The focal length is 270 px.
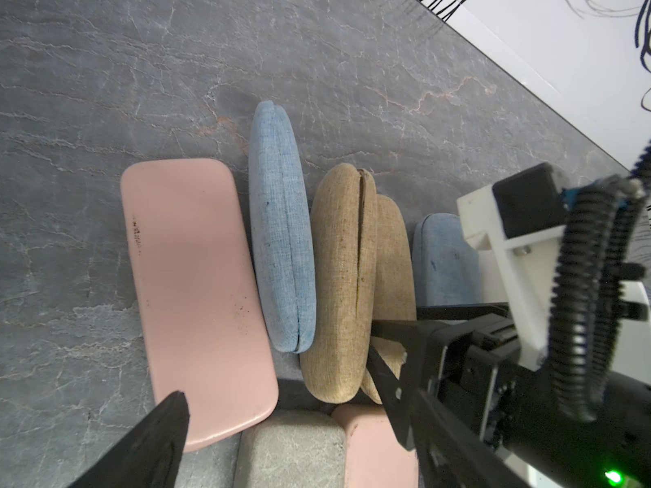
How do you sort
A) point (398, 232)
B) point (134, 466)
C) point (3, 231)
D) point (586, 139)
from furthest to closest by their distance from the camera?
point (586, 139) → point (398, 232) → point (3, 231) → point (134, 466)

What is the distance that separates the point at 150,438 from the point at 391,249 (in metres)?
0.202

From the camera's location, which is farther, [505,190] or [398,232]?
[398,232]

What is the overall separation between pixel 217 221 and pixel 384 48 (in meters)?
0.297

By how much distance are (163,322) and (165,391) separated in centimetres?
3.5

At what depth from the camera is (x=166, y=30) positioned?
0.691ft

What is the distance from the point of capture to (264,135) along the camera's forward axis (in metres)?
0.172

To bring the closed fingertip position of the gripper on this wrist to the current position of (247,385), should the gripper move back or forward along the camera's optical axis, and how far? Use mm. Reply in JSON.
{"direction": "forward", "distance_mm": 69}

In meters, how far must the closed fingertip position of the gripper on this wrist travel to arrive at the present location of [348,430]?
0.125

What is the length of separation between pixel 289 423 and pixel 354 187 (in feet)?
0.504

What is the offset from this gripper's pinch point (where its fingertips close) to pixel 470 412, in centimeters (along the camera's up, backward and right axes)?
(-2.2, -3.9, 7.6)

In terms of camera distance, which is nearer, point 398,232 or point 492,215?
point 492,215

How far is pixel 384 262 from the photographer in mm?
230

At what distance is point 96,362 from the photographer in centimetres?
15.2

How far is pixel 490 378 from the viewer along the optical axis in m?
0.130

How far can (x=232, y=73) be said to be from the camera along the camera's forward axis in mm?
232

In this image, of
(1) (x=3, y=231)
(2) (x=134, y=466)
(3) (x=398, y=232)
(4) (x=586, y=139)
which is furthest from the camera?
(4) (x=586, y=139)

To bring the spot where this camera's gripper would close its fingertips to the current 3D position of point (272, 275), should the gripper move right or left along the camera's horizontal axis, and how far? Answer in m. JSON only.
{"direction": "left", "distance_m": 0.023}

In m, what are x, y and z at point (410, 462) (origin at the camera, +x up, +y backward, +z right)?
(-0.155, -0.212, 0.063)

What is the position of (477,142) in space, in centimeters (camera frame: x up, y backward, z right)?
(12.9, -39.2, 20.3)

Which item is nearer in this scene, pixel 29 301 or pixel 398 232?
pixel 29 301

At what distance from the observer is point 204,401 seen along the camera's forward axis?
0.495 feet

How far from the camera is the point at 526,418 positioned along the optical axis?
135mm

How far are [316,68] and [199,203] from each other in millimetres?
193

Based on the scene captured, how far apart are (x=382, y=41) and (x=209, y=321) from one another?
35.1 centimetres

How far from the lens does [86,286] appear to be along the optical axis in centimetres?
15.6

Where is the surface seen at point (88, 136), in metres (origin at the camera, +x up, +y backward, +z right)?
(0.069, -0.171, -0.161)
